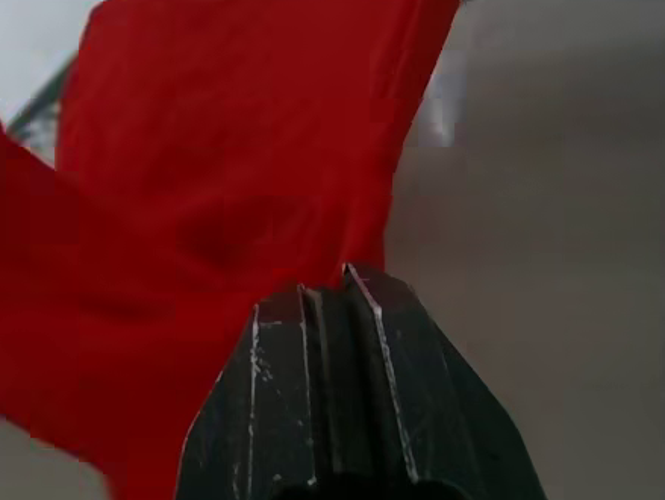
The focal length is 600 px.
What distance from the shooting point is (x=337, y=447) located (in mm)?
62

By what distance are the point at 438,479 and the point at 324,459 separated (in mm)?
11

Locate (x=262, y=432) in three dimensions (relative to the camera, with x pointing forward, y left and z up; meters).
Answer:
(0.060, 0.007, -0.019)

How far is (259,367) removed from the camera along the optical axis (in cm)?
6.7

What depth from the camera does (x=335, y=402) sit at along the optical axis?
0.066 meters

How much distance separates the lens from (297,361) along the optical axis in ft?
0.224

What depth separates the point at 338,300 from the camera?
0.275ft

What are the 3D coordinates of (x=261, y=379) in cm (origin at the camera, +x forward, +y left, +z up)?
(6.6, 0.8, -1.4)

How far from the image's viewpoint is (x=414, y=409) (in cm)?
6.3

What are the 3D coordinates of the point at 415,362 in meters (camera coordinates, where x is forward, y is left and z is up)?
(0.068, -0.009, -0.013)

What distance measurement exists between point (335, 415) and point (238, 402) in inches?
0.42

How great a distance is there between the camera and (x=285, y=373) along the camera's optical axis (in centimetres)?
6.6

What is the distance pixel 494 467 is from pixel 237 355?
0.030 metres

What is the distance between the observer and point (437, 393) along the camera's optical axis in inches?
2.57

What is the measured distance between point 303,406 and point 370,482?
0.033 ft

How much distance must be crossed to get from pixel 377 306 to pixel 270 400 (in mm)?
20

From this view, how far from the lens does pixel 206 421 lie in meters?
0.062
